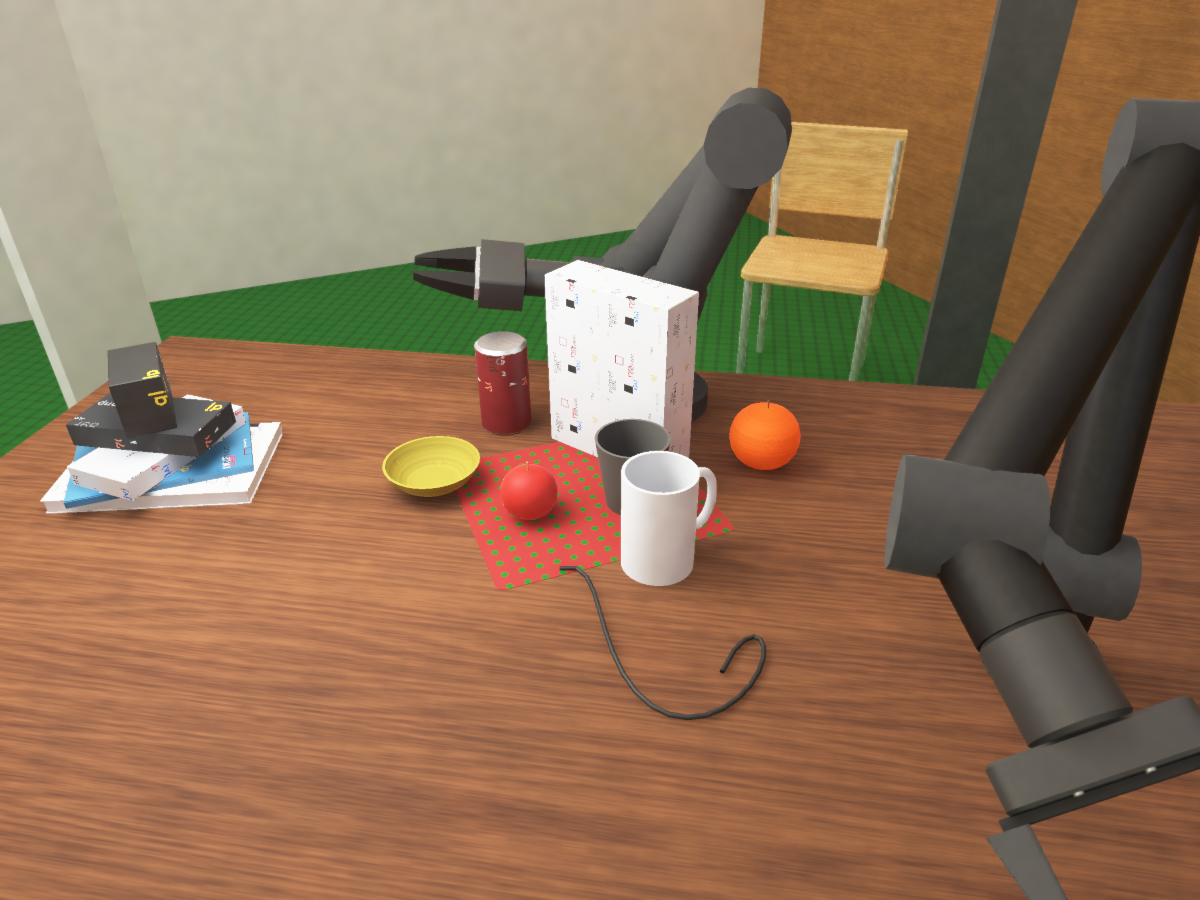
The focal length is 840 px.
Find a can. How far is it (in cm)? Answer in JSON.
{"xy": [503, 382], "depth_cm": 105.1}
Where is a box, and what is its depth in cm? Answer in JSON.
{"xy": [140, 390], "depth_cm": 92.0}
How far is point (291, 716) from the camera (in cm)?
71.4
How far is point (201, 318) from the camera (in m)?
3.59
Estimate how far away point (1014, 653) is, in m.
0.43
